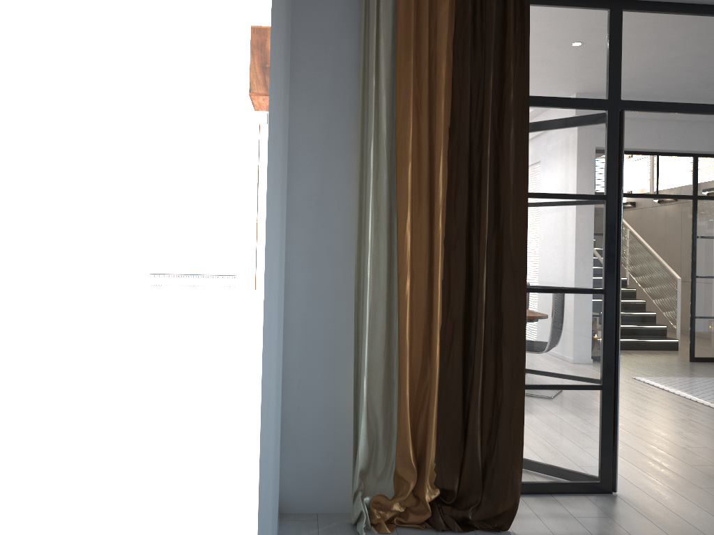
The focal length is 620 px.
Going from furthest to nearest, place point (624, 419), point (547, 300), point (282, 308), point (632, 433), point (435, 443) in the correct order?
point (624, 419), point (632, 433), point (547, 300), point (435, 443), point (282, 308)

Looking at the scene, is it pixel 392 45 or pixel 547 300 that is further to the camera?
pixel 547 300

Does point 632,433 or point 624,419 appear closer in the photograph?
point 632,433

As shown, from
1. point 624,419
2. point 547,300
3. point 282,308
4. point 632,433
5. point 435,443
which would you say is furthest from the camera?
point 624,419

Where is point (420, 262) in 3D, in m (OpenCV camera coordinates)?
(0.31, 0.06, 2.99)

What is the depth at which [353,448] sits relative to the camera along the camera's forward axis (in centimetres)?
296

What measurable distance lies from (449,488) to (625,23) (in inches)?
104

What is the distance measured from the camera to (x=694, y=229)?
26.2 ft

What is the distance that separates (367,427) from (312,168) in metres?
1.27

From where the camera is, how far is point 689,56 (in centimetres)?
343

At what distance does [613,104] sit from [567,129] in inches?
11.5

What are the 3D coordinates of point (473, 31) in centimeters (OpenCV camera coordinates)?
(57, -108, 304)

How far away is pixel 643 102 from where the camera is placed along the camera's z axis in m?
3.39

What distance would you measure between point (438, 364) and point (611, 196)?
53.5 inches

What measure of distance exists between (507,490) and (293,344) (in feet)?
3.96

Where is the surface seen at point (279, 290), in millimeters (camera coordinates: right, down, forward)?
(-309, 156, 2476)

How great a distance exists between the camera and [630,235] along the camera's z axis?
1043 cm

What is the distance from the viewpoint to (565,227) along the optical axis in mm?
3359

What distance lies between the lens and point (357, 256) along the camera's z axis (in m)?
2.98

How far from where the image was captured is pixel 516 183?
9.69ft

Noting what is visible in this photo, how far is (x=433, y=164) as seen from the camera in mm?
3013

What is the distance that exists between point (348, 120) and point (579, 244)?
4.68 ft

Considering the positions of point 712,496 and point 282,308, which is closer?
point 282,308
